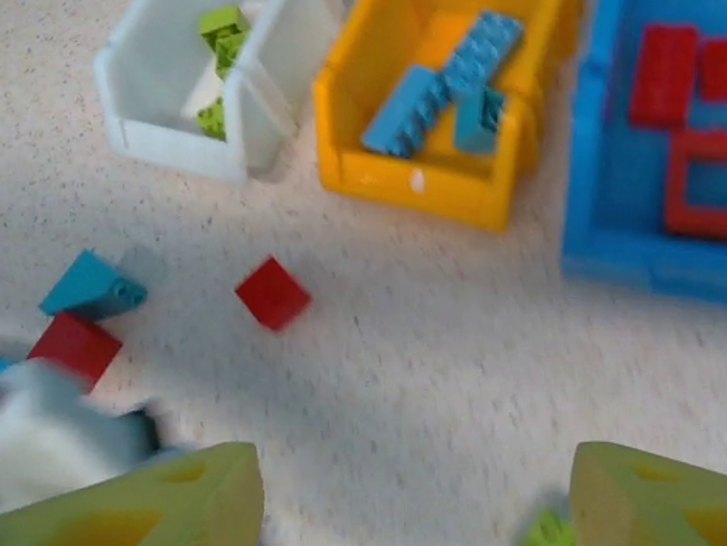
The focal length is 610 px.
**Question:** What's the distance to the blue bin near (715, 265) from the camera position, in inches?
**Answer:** 10.3

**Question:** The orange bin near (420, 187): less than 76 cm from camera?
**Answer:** yes

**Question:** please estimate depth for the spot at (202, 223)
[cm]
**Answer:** 43.3

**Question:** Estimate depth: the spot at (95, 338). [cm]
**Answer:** 39.5

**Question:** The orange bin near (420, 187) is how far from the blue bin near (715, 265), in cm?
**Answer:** 15.7

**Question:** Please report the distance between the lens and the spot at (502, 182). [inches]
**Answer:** 12.4

